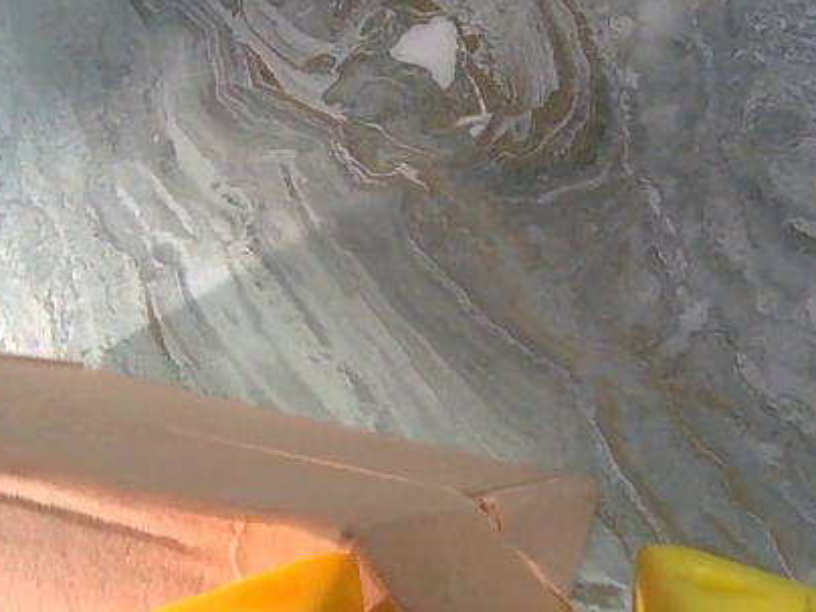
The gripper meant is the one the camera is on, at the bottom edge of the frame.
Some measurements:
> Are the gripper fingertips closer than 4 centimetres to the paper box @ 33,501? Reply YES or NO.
NO
